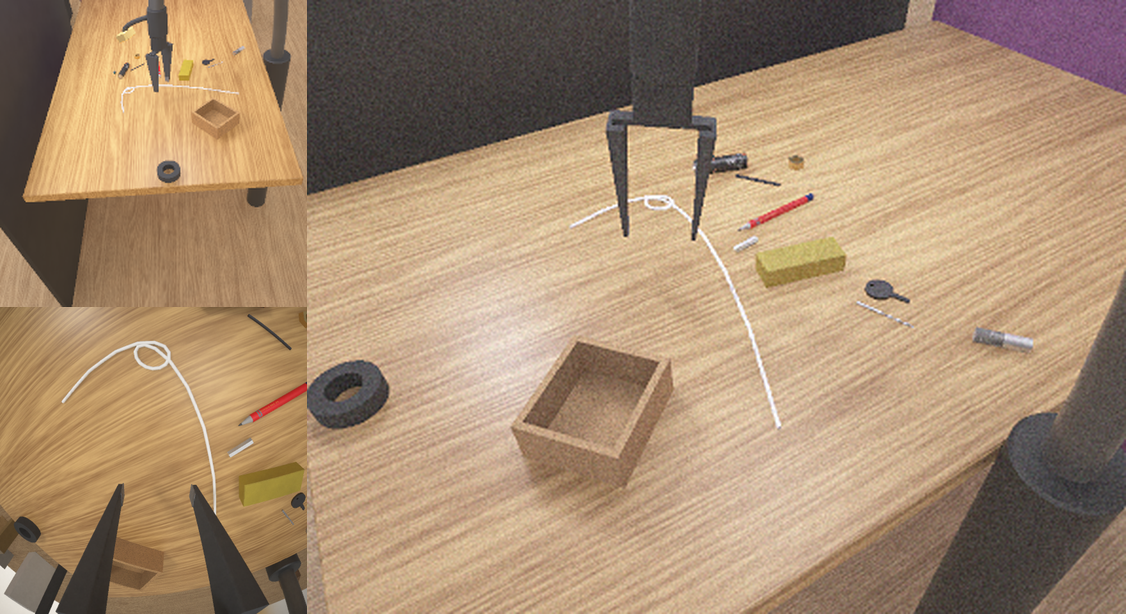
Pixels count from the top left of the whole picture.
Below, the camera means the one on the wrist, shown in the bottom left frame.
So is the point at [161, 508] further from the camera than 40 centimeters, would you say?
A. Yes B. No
B
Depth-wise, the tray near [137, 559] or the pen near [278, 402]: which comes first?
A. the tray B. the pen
B
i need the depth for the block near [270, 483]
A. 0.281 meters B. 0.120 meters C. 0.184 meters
C
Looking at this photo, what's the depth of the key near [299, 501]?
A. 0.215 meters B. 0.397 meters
A
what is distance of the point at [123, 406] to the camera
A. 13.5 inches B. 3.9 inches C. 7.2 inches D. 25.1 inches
C
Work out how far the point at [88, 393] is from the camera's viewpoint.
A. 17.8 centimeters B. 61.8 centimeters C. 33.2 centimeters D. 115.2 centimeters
A
